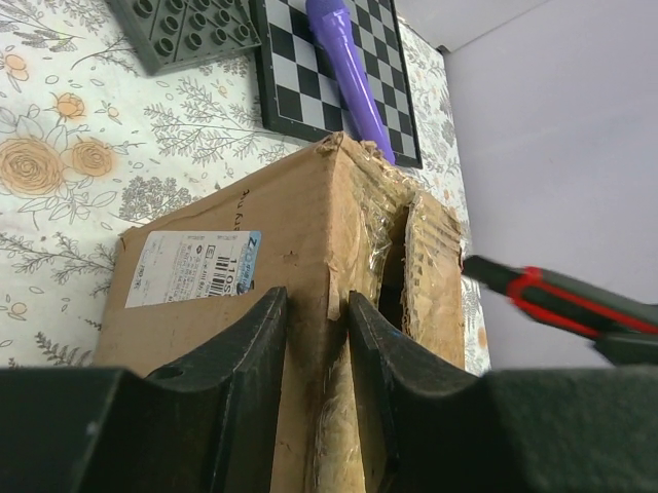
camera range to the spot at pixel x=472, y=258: 9 in.
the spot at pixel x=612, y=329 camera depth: 9 in.
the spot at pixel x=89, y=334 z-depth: 11 in.
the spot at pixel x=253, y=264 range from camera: 6 in.
